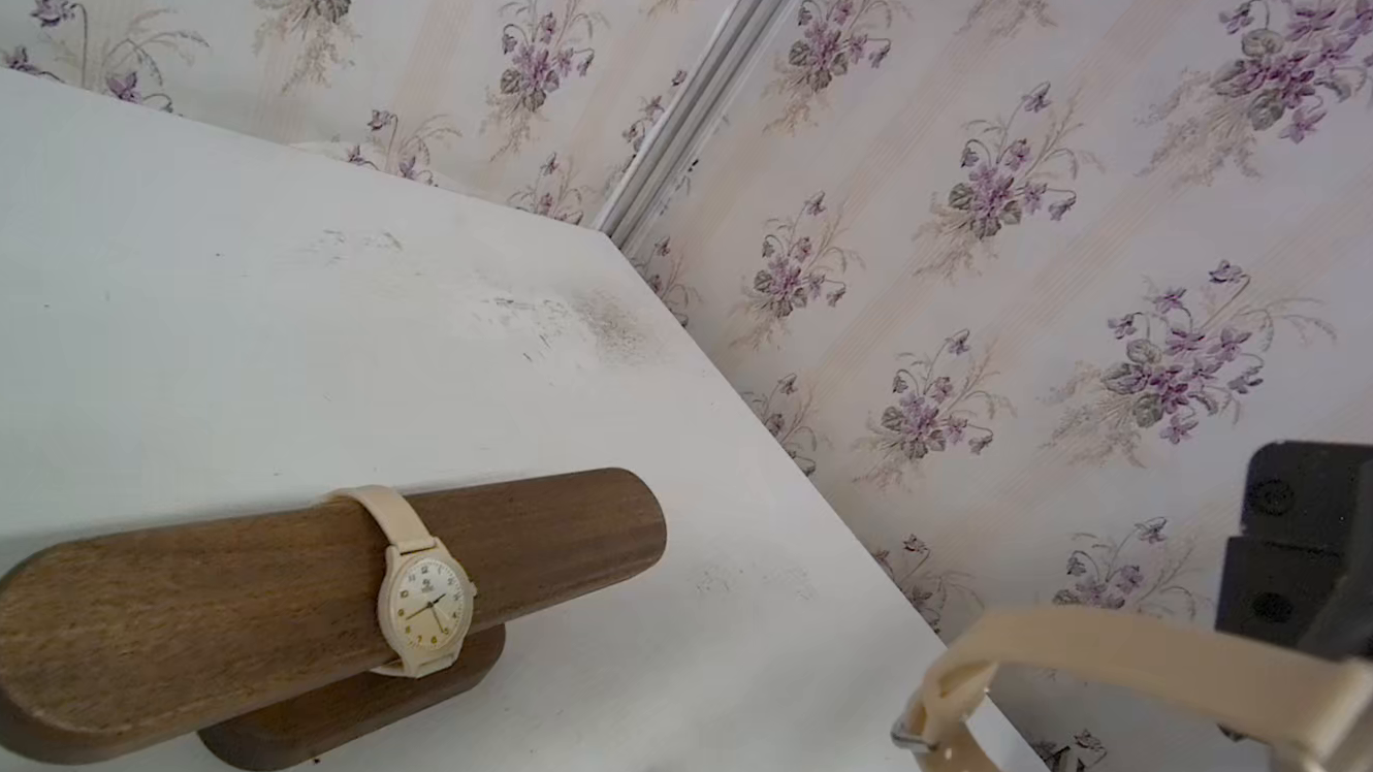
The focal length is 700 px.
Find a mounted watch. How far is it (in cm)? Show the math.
Pixel: (426, 602)
Edge pixels: (404, 497), (429, 674)
Apparent size = √((429 - 404)² + (674 - 497)²) = 179 px
Actual size ≈ 5.4 cm
Distance from the camera = focal length × actual size / apparent size = 700 × 5.4 / 179 = 21.1 cm
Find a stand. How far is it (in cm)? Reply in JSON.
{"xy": [184, 612], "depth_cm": 17.6}
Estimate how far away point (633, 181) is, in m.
0.86
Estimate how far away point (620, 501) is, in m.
0.33
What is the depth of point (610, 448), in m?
0.53
